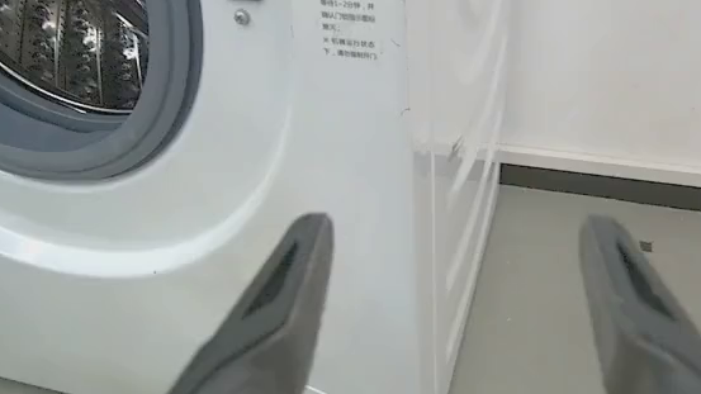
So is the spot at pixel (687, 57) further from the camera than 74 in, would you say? No.
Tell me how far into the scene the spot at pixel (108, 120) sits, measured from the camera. About 22.0 in.
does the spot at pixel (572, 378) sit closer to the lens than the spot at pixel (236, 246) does No.
